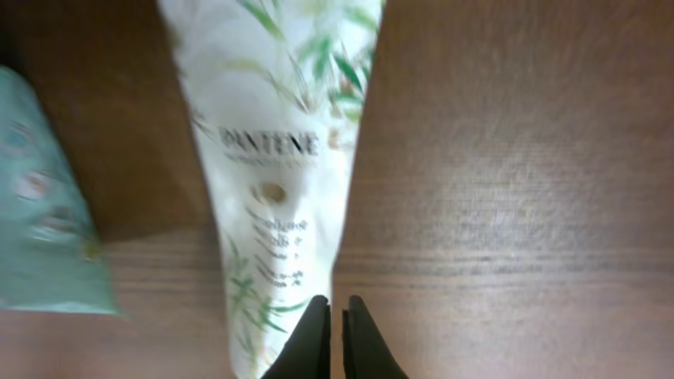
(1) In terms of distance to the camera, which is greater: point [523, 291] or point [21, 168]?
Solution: point [523, 291]
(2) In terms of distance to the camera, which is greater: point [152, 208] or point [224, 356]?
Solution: point [224, 356]
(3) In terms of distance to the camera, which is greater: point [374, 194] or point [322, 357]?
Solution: point [374, 194]
